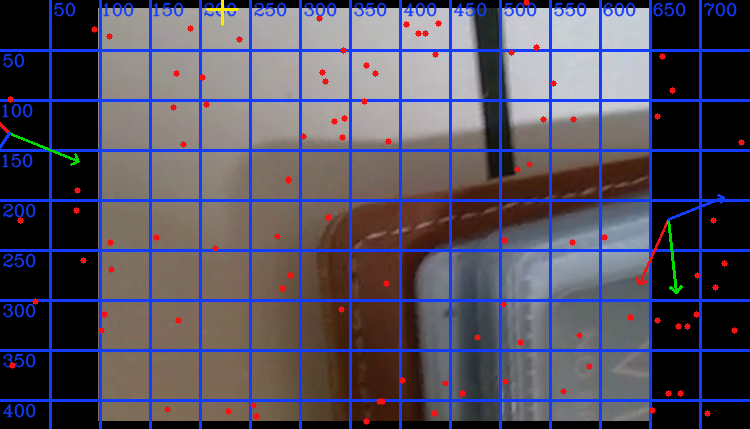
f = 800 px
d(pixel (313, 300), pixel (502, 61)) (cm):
3.6
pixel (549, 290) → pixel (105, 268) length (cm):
4.6
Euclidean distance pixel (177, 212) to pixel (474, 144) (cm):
3.5
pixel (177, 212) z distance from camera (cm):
8.5
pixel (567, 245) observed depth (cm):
8.5
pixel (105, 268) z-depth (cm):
8.3
